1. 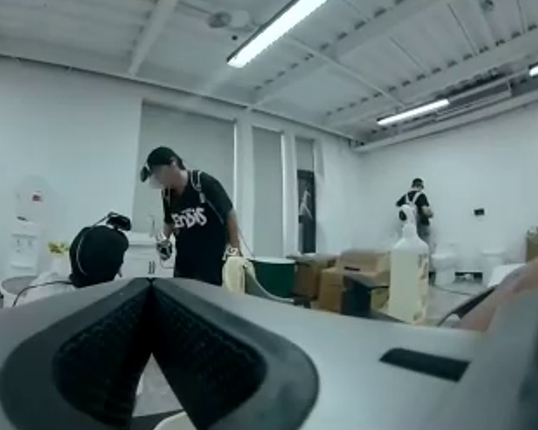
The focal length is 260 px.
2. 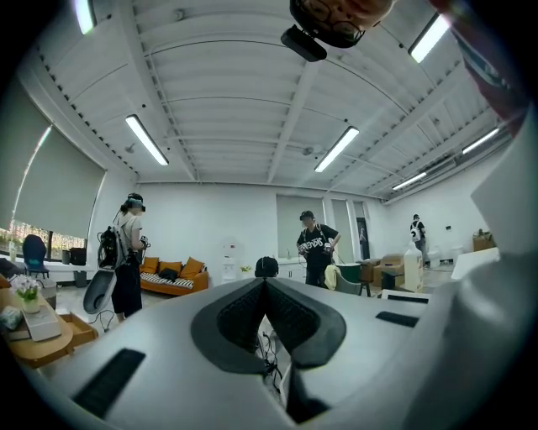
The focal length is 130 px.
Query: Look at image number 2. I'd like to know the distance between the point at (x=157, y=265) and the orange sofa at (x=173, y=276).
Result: approximately 67cm
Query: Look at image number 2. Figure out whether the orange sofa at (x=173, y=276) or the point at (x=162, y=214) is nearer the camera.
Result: the orange sofa at (x=173, y=276)
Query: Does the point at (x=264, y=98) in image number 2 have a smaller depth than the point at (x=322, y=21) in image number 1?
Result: yep
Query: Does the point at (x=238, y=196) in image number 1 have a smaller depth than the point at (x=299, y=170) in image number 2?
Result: nope
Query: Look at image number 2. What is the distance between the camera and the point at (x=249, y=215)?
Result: approximately 303cm
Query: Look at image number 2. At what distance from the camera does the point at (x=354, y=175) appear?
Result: approximately 301cm
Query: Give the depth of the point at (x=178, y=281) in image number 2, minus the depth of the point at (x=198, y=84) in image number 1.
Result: -109cm
